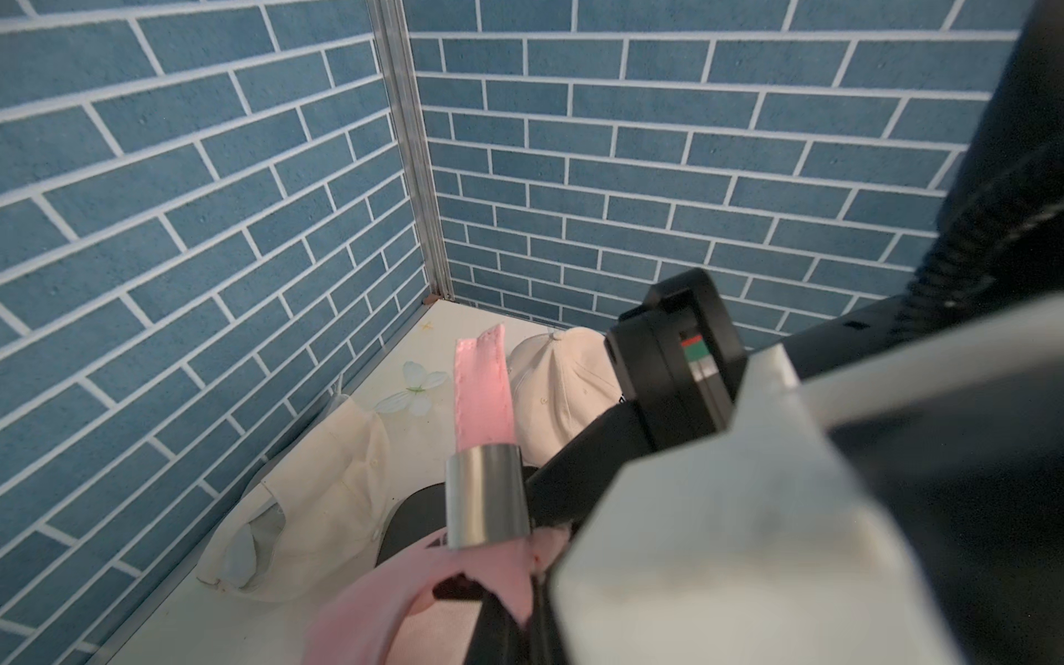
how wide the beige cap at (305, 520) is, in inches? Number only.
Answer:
4.6
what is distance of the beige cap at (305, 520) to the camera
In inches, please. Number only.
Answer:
13.6
